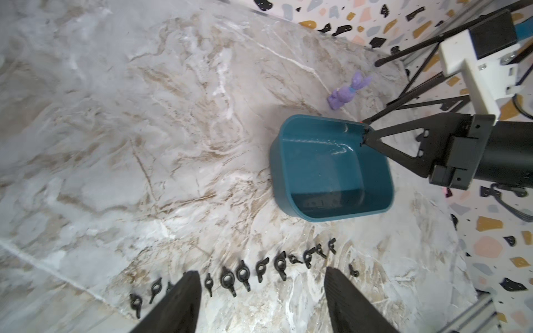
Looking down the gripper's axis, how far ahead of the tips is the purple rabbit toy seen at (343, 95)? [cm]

About 35.9 centimeters.

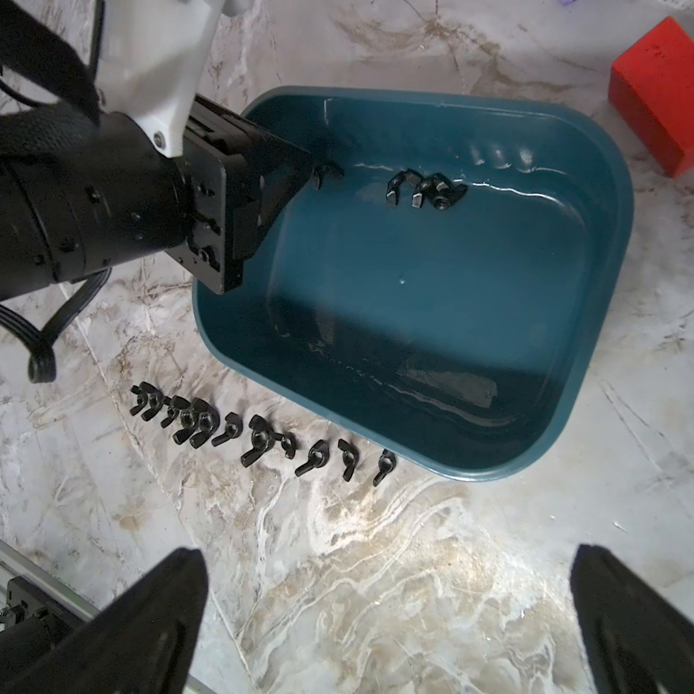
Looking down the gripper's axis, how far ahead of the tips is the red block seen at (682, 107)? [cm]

About 14.4 centimeters.

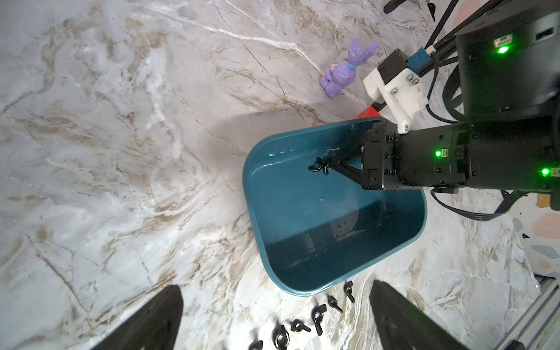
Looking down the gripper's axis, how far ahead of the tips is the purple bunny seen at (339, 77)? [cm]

About 26.1 centimeters.

